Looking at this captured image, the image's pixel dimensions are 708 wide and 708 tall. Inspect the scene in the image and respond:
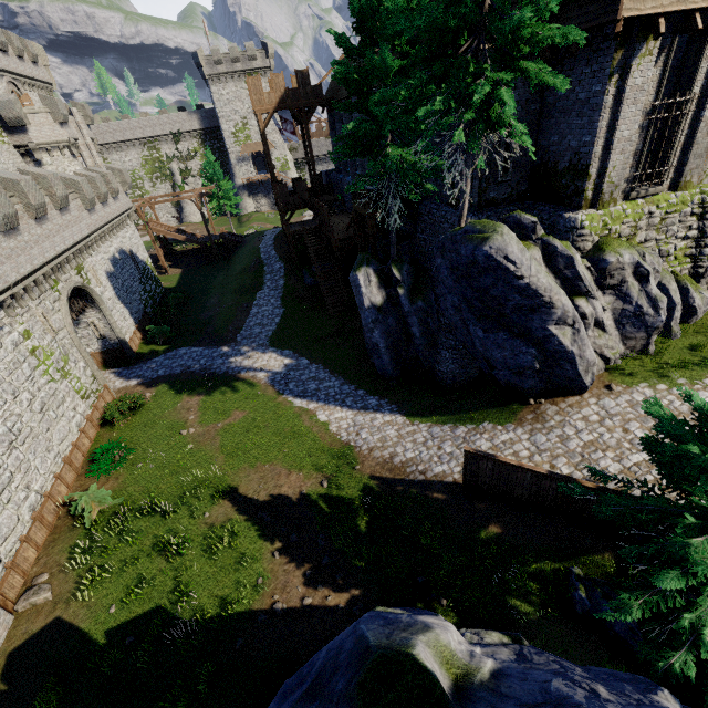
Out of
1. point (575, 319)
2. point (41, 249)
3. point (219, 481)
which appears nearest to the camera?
point (575, 319)

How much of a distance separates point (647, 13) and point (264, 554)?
825 inches

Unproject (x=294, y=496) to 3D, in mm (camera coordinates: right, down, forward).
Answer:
(-2426, 5826, 14508)

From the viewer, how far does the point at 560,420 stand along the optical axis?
13.2 meters

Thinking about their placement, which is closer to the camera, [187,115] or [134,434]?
[134,434]

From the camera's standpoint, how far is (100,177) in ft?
87.4

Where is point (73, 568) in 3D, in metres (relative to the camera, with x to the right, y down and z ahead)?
(-10.27, 7.84, 12.97)

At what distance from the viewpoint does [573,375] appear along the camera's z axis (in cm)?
1288

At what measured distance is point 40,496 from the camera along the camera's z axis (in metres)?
14.8

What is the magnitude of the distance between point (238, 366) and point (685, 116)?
24.2m

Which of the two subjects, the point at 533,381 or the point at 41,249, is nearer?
the point at 533,381

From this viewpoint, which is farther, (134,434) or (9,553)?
(134,434)

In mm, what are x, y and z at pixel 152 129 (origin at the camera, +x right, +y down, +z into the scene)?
(-32383, -35932, 56781)

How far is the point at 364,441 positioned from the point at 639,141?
52.1 ft

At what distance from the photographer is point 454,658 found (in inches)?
235

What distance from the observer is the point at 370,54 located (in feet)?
39.8

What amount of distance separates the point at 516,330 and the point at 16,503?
20032 mm

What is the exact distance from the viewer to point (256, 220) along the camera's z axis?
187 feet

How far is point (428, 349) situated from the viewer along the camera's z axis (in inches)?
751

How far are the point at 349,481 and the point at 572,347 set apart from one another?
9.81 m

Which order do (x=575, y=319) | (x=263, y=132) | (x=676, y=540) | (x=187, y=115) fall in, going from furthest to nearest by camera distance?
(x=187, y=115)
(x=263, y=132)
(x=575, y=319)
(x=676, y=540)

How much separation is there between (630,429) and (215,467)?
16.6 m

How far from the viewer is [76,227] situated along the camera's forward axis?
2236 centimetres
